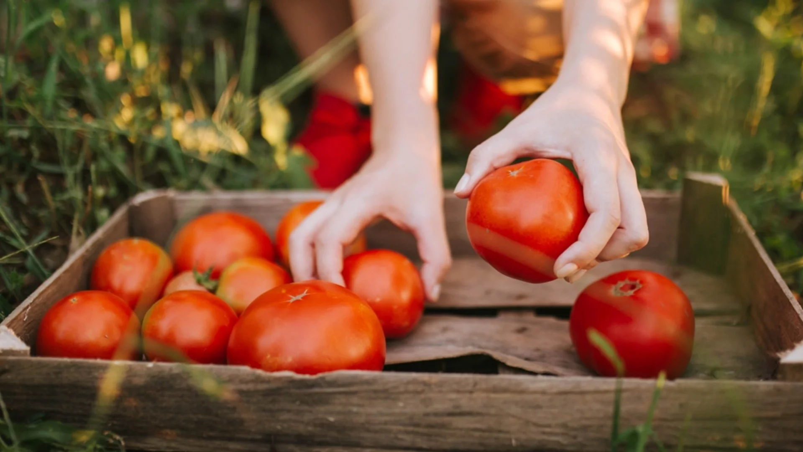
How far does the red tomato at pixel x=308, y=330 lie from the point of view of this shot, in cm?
about 58.2 cm
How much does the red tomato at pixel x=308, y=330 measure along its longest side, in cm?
about 9.3 cm
